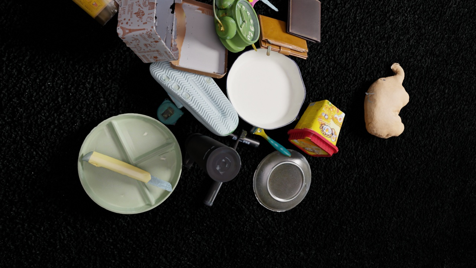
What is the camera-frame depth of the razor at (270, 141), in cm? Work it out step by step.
Edges: (252, 127), (290, 154)
Actual size parallel to the image plane ≈ 12.5 cm
Apparent size = √((290 - 252)² + (154 - 127)²) = 47 px
Focal length ≈ 340 px
Distance from the camera = focal length · actual size / apparent size = 340 · 12.5 / 47 = 90.4 cm
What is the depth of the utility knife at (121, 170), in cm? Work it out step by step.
Edges: (83, 155), (172, 185)
Actual size parallel to the image plane ≈ 20.9 cm
Apparent size = √((172 - 83)² + (185 - 155)²) = 94 px
Distance from the camera = focal length · actual size / apparent size = 340 · 20.9 / 94 = 75.6 cm
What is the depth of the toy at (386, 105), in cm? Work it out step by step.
Edges: (395, 62), (381, 137)
Actual size parallel to the image plane ≈ 22.1 cm
Apparent size = √((395 - 381)² + (137 - 62)²) = 76 px
Distance from the camera = focal length · actual size / apparent size = 340 · 22.1 / 76 = 98.9 cm
